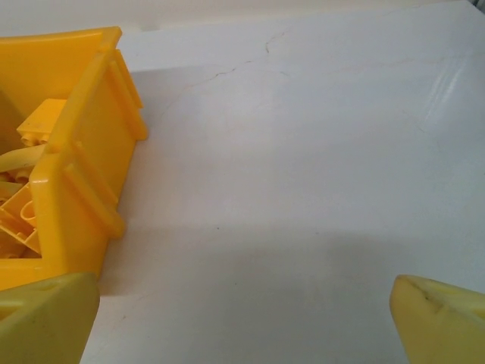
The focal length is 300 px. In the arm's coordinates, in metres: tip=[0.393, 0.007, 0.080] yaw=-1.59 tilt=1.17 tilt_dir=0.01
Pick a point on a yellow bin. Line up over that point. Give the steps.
Yellow bin: at (83, 152)
Going straight down, the gripper lands at: (255, 339)
Offset right in the image ≈ -0.080 m
Offset up in the image ≈ 0.070 m
Image right, in the arm's axes = (cos(yaw), sin(yaw)) = (cos(-1.59), sin(-1.59)) = (-0.019, -1.000)
Image up, in the arm's axes = (-sin(yaw), cos(yaw)) = (1.000, -0.019)
Move = offset right · image right + offset up · image up = -0.080 · (-0.019, -1.000) + 0.070 · (1.000, -0.019) = (0.072, 0.079) m
New position = tip + move = (0.393, 0.007) + (0.072, 0.079) = (0.465, 0.086) m
Distance to move = √(0.072² + 0.079²) = 0.107 m
Lined up to begin with (within 0.02 m)? 0.107 ≥ 0.02, so no
